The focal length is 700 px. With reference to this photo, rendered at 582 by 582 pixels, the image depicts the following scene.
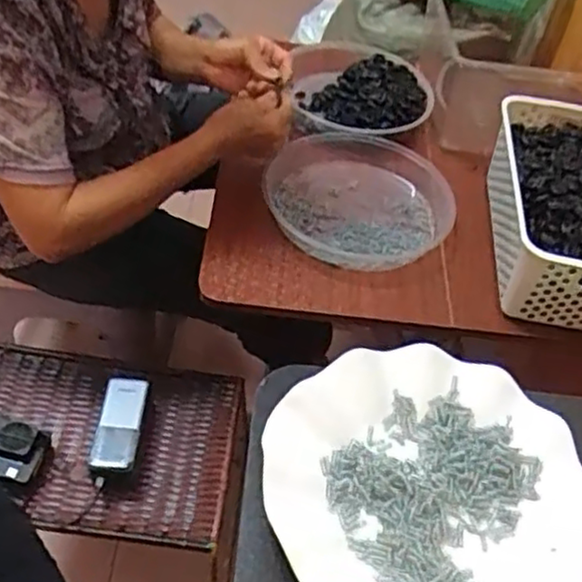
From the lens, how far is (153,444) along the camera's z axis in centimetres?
89.7

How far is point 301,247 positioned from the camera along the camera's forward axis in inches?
33.35

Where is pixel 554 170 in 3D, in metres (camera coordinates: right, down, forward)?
(0.309, -0.139, 0.829)

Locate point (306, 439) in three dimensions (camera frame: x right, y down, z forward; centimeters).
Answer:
(0.9, 8.5, 39.4)

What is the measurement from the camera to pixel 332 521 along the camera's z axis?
1.225ft

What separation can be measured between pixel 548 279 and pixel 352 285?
0.215m

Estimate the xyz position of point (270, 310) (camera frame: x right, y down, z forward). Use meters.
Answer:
(-0.022, 0.024, 0.782)

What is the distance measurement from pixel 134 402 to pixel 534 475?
575mm

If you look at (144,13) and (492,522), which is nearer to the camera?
(492,522)

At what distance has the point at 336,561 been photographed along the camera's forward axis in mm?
355

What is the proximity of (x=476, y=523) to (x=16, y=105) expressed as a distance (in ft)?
2.006

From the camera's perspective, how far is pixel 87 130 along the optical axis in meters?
0.869

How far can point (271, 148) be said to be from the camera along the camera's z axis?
878 mm

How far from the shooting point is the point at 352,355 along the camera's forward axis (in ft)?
1.416

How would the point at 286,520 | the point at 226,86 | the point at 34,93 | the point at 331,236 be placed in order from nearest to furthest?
1. the point at 286,520
2. the point at 34,93
3. the point at 331,236
4. the point at 226,86

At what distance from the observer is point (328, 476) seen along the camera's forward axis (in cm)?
38.9

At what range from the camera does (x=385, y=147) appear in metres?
0.969

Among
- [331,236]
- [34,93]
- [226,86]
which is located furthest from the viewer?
[226,86]

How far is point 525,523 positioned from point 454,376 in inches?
3.91

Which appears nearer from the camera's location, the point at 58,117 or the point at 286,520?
the point at 286,520

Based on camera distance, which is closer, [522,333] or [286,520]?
[286,520]

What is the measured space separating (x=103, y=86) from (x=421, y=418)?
0.640 metres

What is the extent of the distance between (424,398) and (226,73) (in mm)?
638
